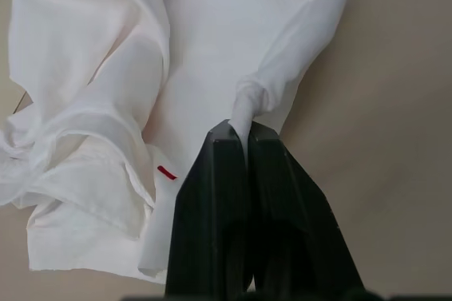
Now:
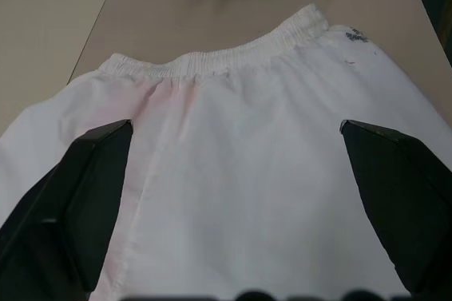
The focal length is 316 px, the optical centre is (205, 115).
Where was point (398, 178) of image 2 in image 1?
on the gripper
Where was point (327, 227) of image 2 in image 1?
[394, 17]
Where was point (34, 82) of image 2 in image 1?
out of view
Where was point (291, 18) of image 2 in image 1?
out of view
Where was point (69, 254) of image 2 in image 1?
on the gripper
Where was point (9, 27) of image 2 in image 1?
out of view
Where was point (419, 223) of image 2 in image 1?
on the gripper
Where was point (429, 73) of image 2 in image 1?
out of view
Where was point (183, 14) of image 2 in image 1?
out of view
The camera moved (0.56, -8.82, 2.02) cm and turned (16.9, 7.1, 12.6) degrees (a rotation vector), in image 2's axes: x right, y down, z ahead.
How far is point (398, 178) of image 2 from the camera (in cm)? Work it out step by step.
Match in image 1: it moves with the camera, so can't triangulate
Depth ≈ 7.6 cm
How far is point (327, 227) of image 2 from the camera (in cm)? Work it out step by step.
Match in image 1: (394, 17)
Lens distortion: small
With the camera's turn undone = (394, 17) rotated by (-16.9, -7.1, -12.6) degrees = (322, 85)
Shift in y = 85 − 227 = -142 px
Pixels from centre = 85 − 115 = -30 px
Depth = (focal length × move down − pixels from centre × move ahead) ÷ shift = (316 × (-8.82) − (-30) × 2.02) ÷ (-142) = (-2787.12 − (-60.6)) ÷ (-142) = -2726.52 ÷ (-142) = 19.2 cm
